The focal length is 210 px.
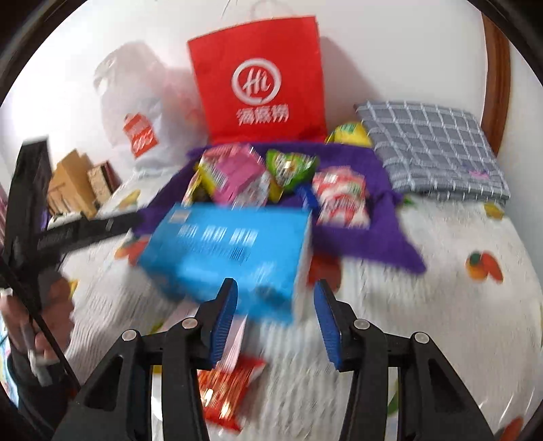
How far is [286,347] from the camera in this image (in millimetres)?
155

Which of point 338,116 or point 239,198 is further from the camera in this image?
point 338,116

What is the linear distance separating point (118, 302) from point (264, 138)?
0.360 m

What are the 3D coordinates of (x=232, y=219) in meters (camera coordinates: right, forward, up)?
(-0.039, 0.186, 0.010)

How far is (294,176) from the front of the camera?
273 millimetres

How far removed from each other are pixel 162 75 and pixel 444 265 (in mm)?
557

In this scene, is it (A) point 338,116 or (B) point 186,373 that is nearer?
(B) point 186,373

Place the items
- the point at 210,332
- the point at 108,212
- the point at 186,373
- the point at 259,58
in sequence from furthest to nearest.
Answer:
the point at 108,212
the point at 259,58
the point at 210,332
the point at 186,373

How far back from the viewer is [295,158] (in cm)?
27.8

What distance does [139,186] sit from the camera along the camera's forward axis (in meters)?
0.402

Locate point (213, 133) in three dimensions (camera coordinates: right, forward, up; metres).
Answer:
(-0.126, 0.379, 0.196)

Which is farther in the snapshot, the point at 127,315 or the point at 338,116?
the point at 338,116

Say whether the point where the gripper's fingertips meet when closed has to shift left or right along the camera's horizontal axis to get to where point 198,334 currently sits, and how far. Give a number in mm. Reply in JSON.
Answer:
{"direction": "left", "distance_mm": 31}

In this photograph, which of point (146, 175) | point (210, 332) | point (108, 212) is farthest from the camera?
point (146, 175)

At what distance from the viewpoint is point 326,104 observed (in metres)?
0.397

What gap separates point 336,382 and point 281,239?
0.409 feet

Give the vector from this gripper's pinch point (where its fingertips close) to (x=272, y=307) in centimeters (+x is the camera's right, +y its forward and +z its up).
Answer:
(-0.3, 1.8, -2.0)

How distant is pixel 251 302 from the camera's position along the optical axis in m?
0.150

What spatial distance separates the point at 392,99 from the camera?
1.145ft

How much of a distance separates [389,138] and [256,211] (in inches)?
10.86

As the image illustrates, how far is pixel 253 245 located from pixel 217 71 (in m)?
0.322

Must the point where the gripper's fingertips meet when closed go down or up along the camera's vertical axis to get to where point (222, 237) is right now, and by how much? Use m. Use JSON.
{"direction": "up", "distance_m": 0.031}

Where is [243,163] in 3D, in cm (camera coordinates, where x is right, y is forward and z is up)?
(-4.0, 25.3, 8.5)

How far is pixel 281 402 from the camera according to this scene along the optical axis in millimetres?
121

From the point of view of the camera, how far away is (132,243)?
267 mm

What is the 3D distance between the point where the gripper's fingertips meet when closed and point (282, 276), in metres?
0.014

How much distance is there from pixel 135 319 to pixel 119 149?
0.426m
